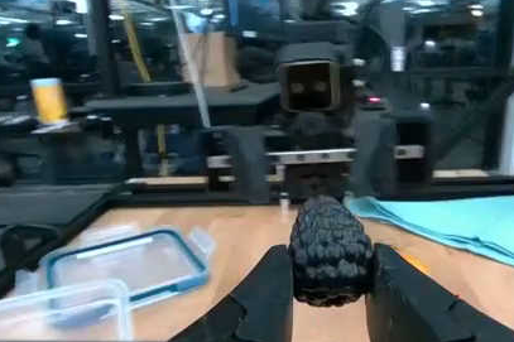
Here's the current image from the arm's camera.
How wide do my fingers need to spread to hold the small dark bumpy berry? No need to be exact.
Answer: around 2 centimetres
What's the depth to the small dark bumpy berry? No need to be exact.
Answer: around 10 centimetres
